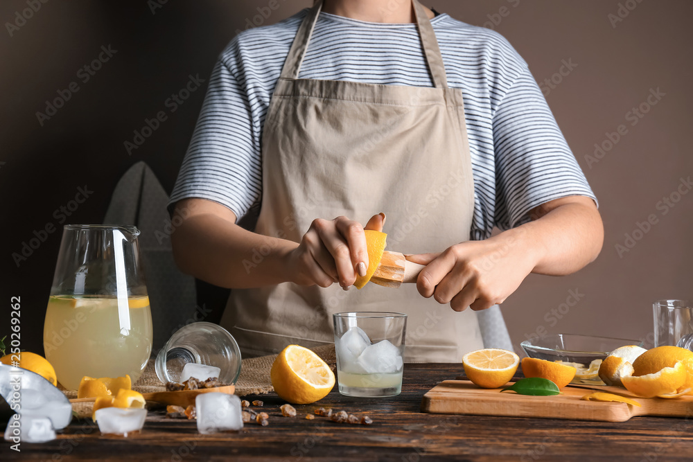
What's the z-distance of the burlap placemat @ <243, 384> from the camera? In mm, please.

1065 mm

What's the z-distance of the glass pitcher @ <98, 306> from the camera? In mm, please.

1006 mm

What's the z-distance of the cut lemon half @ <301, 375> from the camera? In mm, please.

969 mm

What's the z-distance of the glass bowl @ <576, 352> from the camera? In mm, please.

1080 mm

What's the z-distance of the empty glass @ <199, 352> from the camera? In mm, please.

1029 mm

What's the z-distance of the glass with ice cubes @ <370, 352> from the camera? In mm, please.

1000 mm

